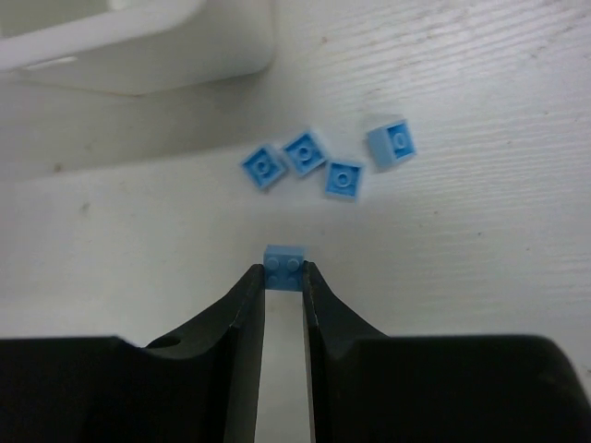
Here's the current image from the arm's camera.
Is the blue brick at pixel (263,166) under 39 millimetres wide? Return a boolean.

true

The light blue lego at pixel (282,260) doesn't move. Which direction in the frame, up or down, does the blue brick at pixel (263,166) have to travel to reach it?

down

